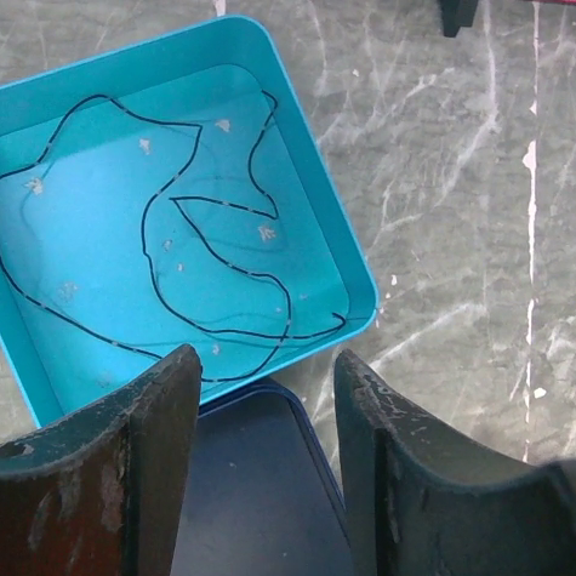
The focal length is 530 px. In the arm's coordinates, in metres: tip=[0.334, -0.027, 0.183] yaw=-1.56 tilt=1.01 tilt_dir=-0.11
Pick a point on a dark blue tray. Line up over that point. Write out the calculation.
Dark blue tray: pixel (261, 532)
Spot straight below the gripper: (222, 353)
Offset right in the picture: about 0.027 m
Offset up in the picture: about -0.107 m
Picture right, in the arm's axes = (cos(yaw), sin(yaw)) = (cos(-1.56), sin(-1.56)) = (0.011, -1.000)
Picture up, in the arm's axes = (-sin(yaw), cos(yaw)) = (1.000, 0.011)
Move = offset right * picture right + offset up * picture up = 0.027 * (0.011, -1.000) + (-0.107) * (1.000, 0.011) = (-0.107, -0.028) m
Goal = tip + move = (0.334, -0.027) + (-0.107, -0.028) = (0.227, -0.055) m
Length of the move = sqrt((-0.107)^2 + (-0.028)^2) = 0.111 m
Lined up before the move (within 0.02 m)? 0.111 >= 0.02, so no
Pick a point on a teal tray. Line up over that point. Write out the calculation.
Teal tray: pixel (132, 184)
Spot straight below the gripper: (222, 353)
Offset right in the picture: about -0.056 m
Offset up in the picture: about 0.100 m
Picture right, in the arm's axes = (cos(yaw), sin(yaw)) = (cos(-1.56), sin(-1.56)) = (0.011, -1.000)
Picture up, in the arm's axes = (-sin(yaw), cos(yaw)) = (1.000, 0.011)
Move = offset right * picture right + offset up * picture up = -0.056 * (0.011, -1.000) + 0.100 * (1.000, 0.011) = (0.099, 0.057) m
Goal = tip + move = (0.334, -0.027) + (0.099, 0.057) = (0.433, 0.030) m
Length of the move = sqrt(0.099^2 + 0.057^2) = 0.114 m
Lined up before the move (within 0.02 m)? 0.114 >= 0.02, so no
